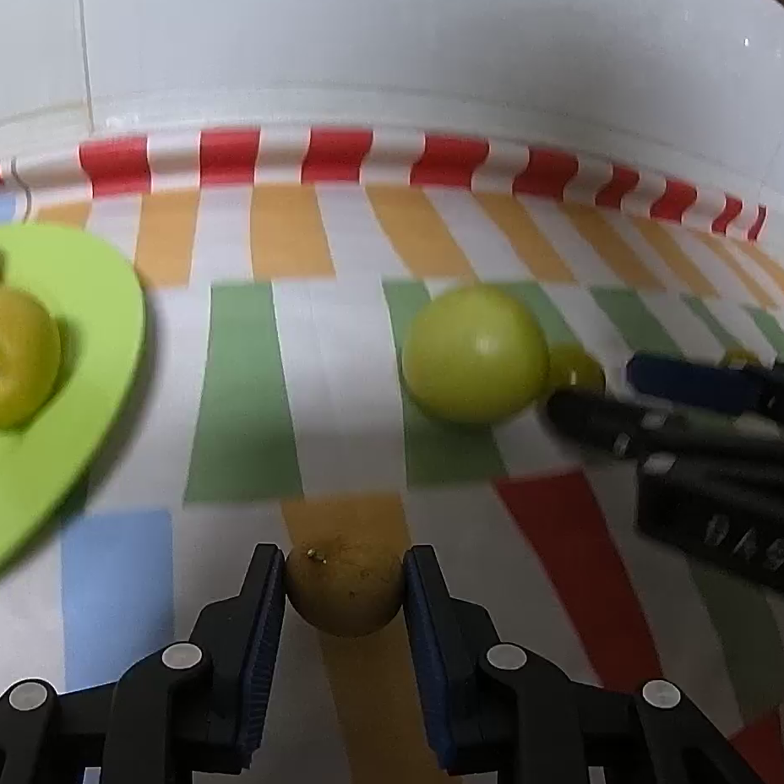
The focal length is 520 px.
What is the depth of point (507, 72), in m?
0.28
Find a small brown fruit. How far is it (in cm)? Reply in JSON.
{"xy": [346, 587], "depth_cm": 10.7}
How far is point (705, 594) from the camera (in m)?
0.14
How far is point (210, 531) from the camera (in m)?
0.15
